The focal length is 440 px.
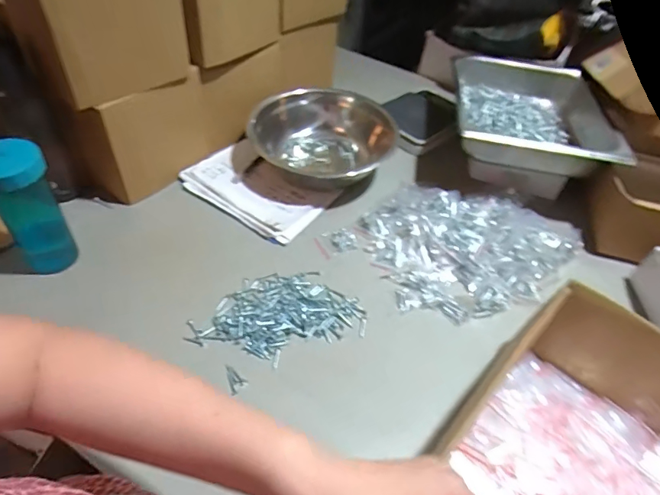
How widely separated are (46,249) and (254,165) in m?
0.339

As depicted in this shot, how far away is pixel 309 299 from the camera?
592 mm

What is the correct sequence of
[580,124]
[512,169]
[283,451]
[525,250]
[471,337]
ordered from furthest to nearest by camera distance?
[580,124]
[512,169]
[525,250]
[471,337]
[283,451]

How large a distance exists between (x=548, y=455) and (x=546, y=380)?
0.094 meters

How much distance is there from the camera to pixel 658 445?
0.463 metres

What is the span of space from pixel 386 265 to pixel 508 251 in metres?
0.180

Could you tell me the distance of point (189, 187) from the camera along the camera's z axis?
0.713 meters

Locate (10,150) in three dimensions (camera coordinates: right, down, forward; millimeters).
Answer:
(-358, -108, 493)

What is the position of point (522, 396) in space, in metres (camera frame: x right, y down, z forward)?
(0.219, 0.170, 0.502)

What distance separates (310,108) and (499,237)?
0.419m

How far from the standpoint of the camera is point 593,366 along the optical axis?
1.698ft

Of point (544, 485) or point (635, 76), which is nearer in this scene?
point (544, 485)

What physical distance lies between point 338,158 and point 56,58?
1.484 ft

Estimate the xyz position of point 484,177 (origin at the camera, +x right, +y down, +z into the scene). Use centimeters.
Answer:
(28.1, -12.7, 79.9)

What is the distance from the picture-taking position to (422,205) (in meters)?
0.717

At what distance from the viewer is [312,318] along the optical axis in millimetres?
571

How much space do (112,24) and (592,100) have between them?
829 millimetres

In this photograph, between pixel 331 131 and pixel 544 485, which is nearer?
pixel 544 485

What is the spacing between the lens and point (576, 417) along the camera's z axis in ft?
1.602

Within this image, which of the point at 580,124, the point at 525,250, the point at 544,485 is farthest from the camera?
the point at 580,124

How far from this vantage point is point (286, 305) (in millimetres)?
579

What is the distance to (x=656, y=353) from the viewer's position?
0.467 meters
